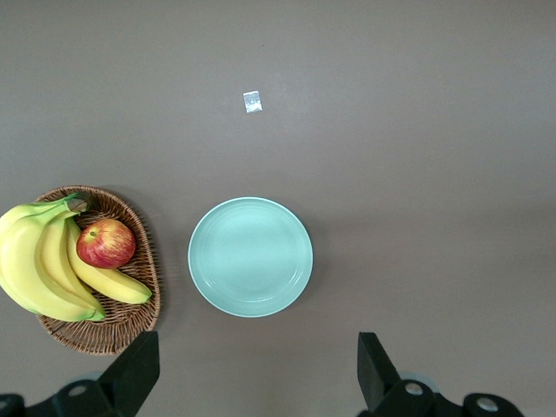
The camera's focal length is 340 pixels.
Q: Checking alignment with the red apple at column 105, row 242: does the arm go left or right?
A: Pretty sure it's left.
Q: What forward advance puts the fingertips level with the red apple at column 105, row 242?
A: About 31.2cm, forward only.
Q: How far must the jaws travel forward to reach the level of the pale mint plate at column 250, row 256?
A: 38.6cm.
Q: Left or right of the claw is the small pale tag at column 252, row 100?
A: The small pale tag at column 252, row 100? left.
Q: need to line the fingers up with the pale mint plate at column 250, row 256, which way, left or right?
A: Left for the pale mint plate at column 250, row 256.
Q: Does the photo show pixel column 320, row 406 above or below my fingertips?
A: In the photo, pixel column 320, row 406 is below the fingertips.
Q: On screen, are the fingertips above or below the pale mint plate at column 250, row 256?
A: The fingertips appear below the pale mint plate at column 250, row 256 in the picture.
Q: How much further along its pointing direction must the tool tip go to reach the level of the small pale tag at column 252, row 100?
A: About 37.2cm along the axis.
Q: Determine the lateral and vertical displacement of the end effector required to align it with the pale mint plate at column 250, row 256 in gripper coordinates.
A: You'd move 4.0cm left and 4.5cm down.
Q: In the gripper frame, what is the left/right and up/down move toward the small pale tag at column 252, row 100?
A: Move 3.4cm left and 20.2cm up.
